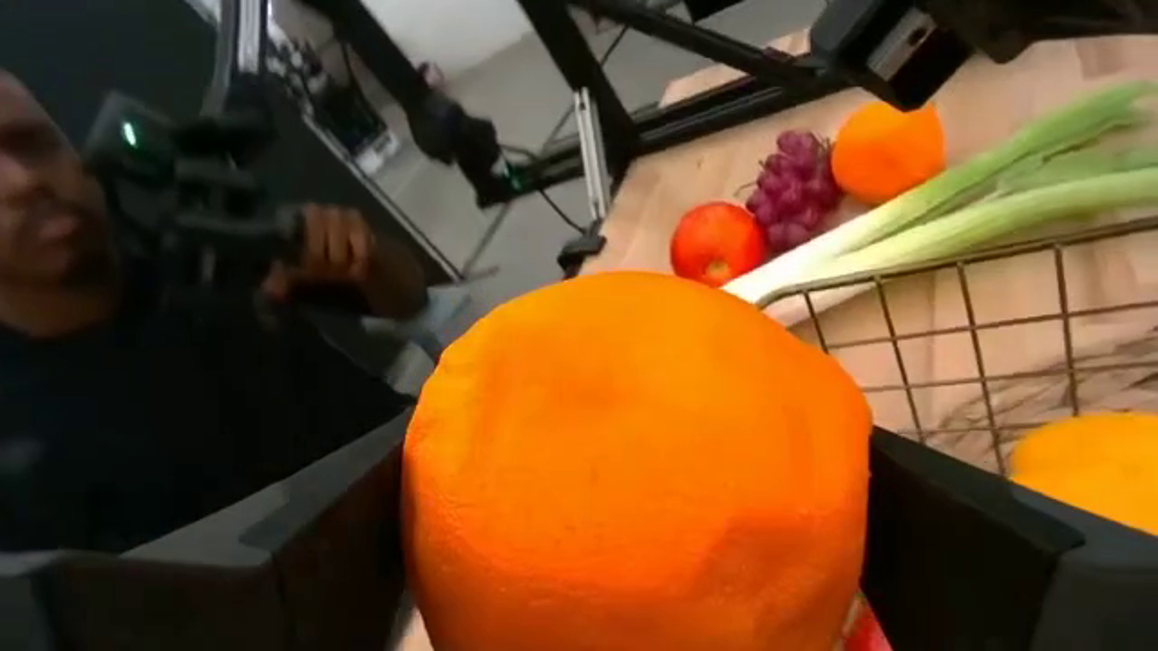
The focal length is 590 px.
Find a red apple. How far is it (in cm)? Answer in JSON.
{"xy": [717, 241], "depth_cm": 43.2}
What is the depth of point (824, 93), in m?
0.585
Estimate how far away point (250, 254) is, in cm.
54.2
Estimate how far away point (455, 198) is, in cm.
352.1
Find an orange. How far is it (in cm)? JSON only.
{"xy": [637, 451], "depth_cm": 7.3}
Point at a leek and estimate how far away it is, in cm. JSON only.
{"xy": [1099, 114], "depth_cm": 36.3}
